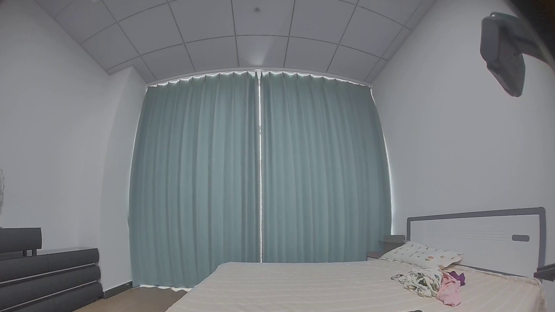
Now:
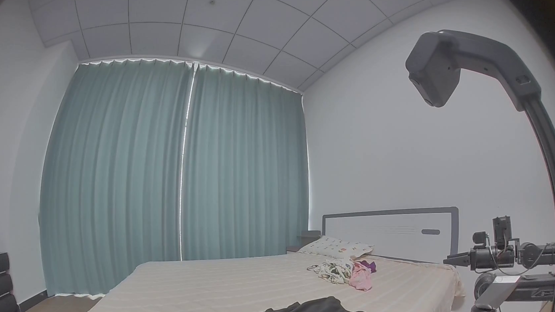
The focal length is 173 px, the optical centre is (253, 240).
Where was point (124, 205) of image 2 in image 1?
[207, 210]
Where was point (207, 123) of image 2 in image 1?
[280, 128]
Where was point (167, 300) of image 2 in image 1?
[250, 300]
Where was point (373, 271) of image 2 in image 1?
[462, 284]
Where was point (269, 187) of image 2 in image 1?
[348, 188]
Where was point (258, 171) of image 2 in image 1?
[336, 173]
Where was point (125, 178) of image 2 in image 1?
[207, 185]
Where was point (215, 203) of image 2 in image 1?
[293, 207]
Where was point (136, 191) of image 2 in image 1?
[218, 197]
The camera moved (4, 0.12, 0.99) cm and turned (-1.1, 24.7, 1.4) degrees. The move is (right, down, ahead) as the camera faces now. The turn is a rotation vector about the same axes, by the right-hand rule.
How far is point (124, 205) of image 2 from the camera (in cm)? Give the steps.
In image 1: (207, 210)
Lens distortion: too large to triangulate
Depth ≈ 148.7 cm
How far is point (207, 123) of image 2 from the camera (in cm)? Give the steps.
In image 1: (280, 128)
Lens distortion: too large to triangulate
Depth ≈ 175.3 cm
